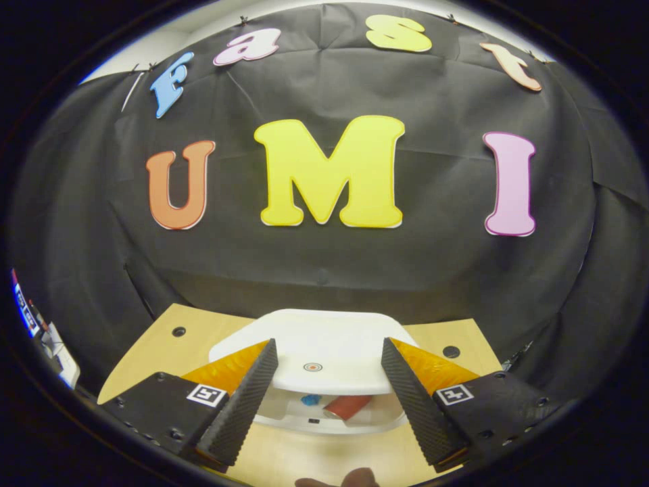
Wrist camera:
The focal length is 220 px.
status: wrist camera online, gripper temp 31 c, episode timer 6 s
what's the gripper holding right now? nothing, it's empty
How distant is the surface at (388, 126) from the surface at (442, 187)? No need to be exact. 19 centimetres
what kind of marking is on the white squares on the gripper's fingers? black and white tag pattern
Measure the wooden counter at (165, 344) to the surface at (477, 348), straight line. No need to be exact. 90 centimetres
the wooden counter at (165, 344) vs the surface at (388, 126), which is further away the wooden counter at (165, 344)
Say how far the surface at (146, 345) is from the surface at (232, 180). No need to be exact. 62 centimetres
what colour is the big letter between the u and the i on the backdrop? yellow
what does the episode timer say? 6 s
